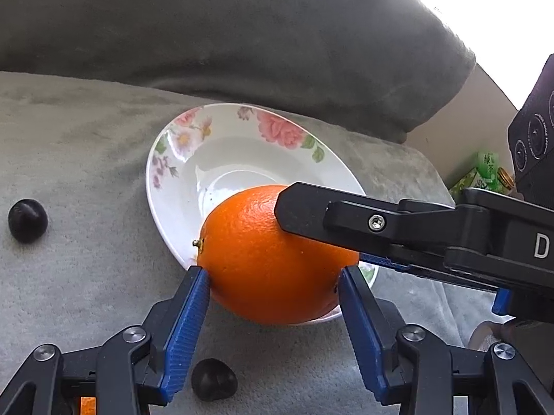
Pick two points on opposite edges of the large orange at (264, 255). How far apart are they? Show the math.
True size: about 6.1 cm
Edges: (213, 209), (326, 312)
Size in pixels = sqrt((326 - 213)^2 + (312 - 209)^2) = 153 px
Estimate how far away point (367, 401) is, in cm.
17.5
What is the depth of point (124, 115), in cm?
22.7
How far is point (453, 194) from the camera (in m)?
0.741
